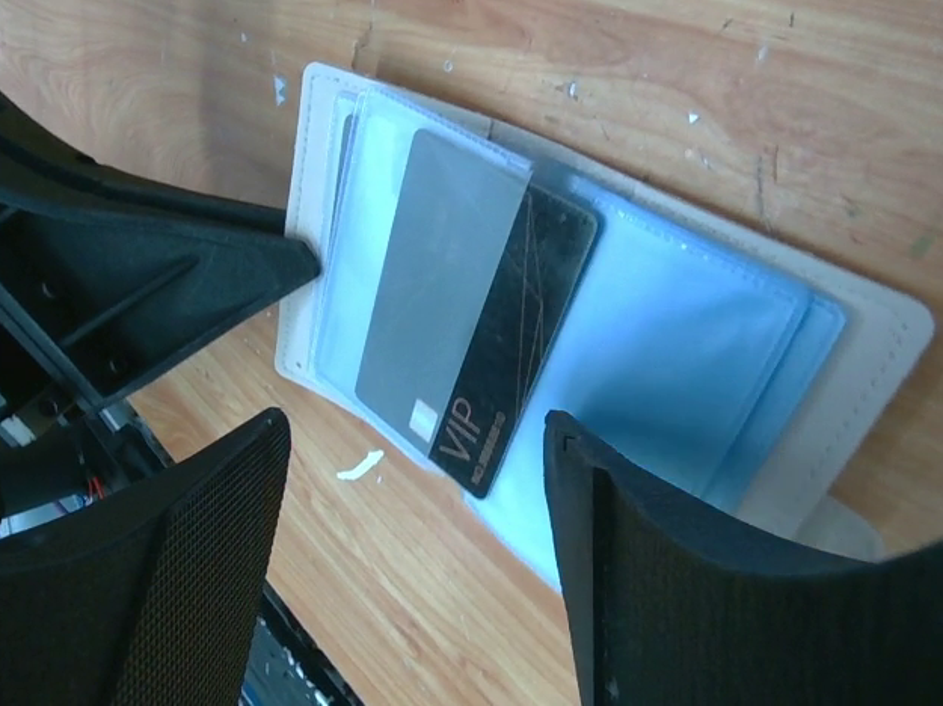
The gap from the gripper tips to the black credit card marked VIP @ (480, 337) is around 3.0 centimeters.
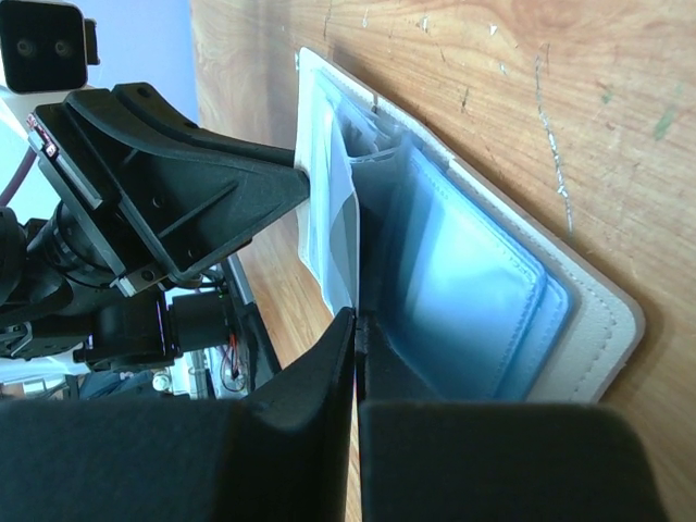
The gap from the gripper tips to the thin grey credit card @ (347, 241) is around 2.6 centimeters.
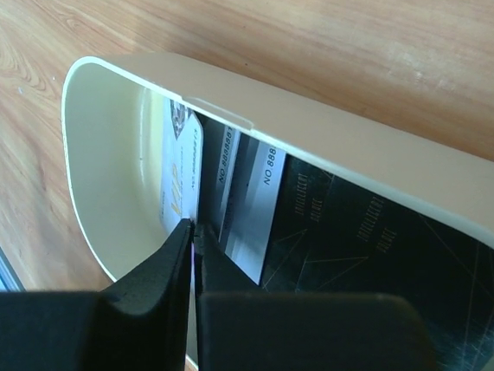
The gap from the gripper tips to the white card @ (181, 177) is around 2.4 centimeters.
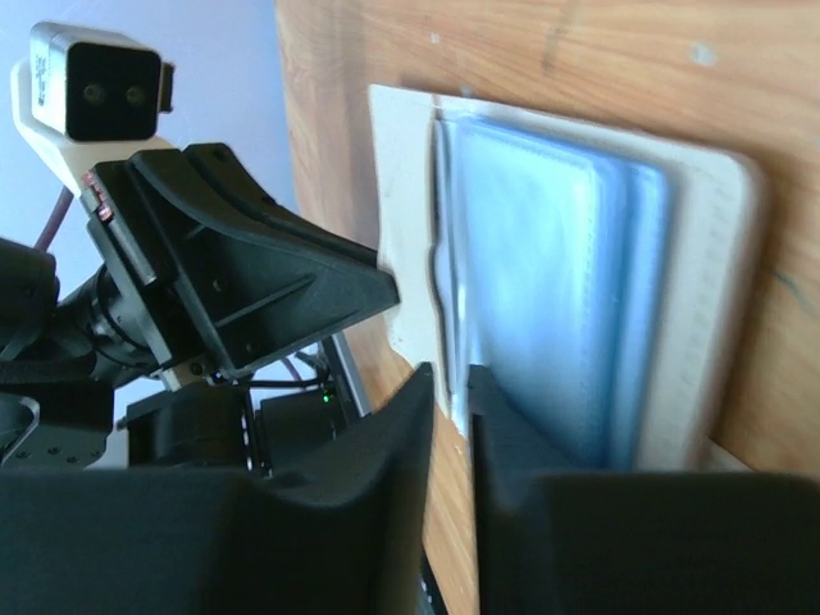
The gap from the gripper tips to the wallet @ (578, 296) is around 5.9 centimeters.
